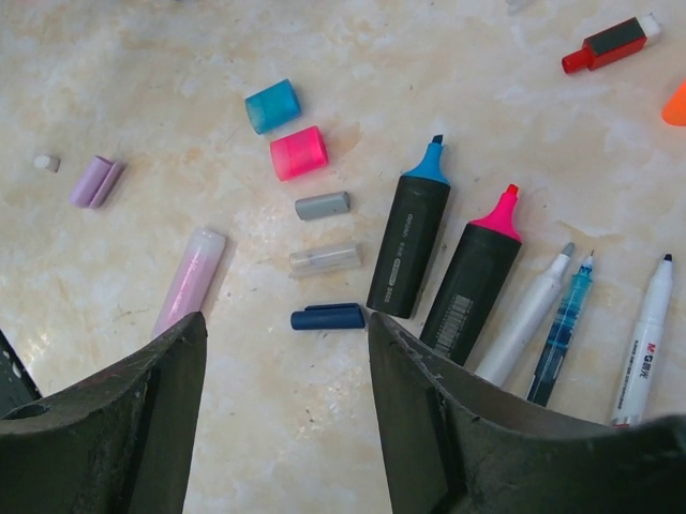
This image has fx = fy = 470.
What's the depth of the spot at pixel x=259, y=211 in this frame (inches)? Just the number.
11.5

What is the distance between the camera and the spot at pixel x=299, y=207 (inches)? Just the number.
10.7

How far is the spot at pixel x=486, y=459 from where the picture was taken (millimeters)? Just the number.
62

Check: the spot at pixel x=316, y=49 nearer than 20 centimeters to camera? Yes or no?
No.

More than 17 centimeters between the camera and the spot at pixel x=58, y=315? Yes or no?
Yes.

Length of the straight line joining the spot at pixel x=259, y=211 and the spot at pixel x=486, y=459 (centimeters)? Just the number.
24.7

